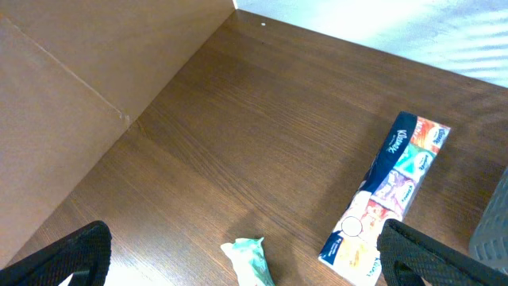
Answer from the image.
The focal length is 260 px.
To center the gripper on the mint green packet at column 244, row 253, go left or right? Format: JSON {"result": "left"}
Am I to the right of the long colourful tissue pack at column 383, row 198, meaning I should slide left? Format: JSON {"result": false}
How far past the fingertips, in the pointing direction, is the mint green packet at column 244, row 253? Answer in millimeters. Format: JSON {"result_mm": 197}
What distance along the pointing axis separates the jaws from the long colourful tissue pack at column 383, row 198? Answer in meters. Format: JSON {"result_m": 0.217}
